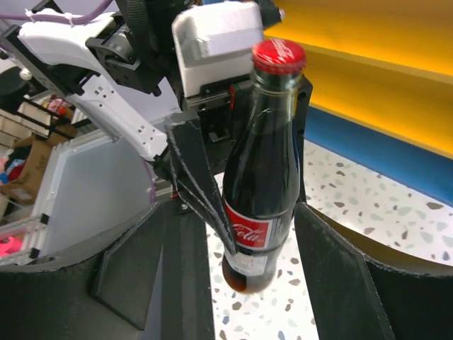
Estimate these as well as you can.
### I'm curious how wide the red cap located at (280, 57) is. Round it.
3 centimetres

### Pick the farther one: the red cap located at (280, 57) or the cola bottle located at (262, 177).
The cola bottle

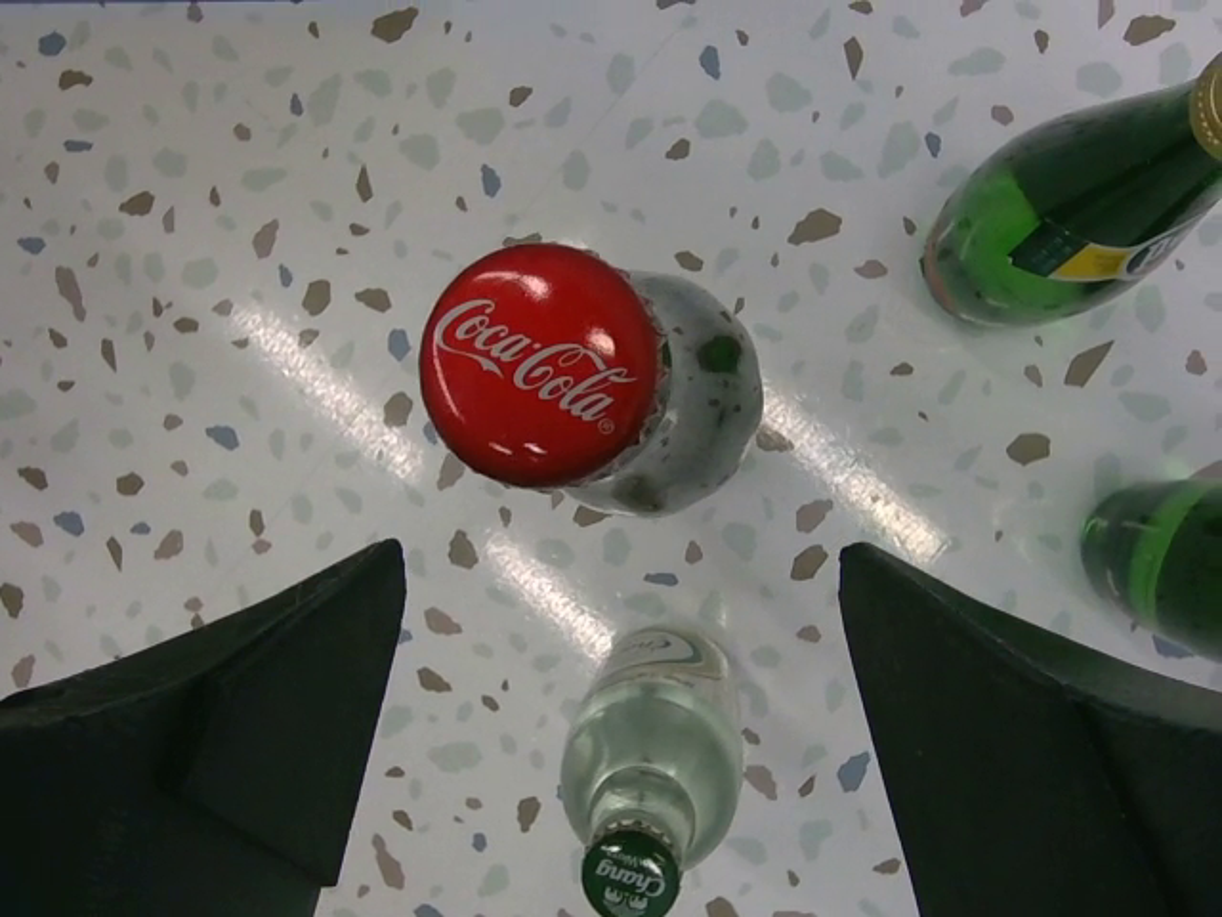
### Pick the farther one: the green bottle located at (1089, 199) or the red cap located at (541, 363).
The green bottle

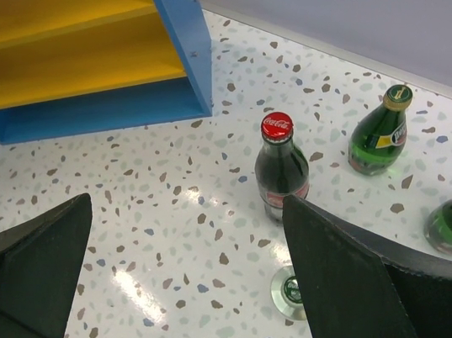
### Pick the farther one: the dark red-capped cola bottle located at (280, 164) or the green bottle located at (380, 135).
The green bottle

